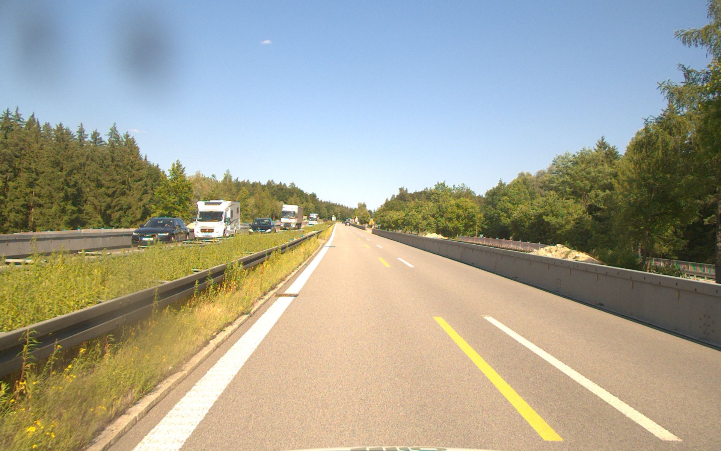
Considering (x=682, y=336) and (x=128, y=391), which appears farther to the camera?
(x=682, y=336)

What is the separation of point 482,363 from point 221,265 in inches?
241

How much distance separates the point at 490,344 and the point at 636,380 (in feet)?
6.81

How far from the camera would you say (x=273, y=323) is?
944 centimetres

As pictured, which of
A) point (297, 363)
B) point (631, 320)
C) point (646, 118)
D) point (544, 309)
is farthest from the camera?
point (646, 118)

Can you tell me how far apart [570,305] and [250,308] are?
6117mm

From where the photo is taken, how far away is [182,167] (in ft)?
240

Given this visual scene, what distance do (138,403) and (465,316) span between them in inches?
253

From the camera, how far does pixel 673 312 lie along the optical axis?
9.20m

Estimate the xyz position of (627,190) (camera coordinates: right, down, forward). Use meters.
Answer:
(11.30, -1.29, 26.24)

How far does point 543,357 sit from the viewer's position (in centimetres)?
717

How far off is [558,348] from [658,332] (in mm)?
2144

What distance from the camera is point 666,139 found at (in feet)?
74.2

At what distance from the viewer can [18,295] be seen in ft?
17.2

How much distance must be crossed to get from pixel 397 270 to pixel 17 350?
16.4 meters

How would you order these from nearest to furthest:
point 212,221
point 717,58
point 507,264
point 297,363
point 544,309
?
1. point 297,363
2. point 544,309
3. point 717,58
4. point 507,264
5. point 212,221

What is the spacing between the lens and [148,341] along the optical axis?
6.42 meters

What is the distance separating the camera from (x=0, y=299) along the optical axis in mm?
5111

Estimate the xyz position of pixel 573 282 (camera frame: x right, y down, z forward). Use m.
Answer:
(4.56, 1.26, 13.34)

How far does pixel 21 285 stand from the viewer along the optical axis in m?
5.22

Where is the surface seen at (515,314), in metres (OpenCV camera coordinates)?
(2.60, 1.53, 10.56)

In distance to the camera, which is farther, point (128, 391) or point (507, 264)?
point (507, 264)

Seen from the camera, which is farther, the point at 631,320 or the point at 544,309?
the point at 544,309
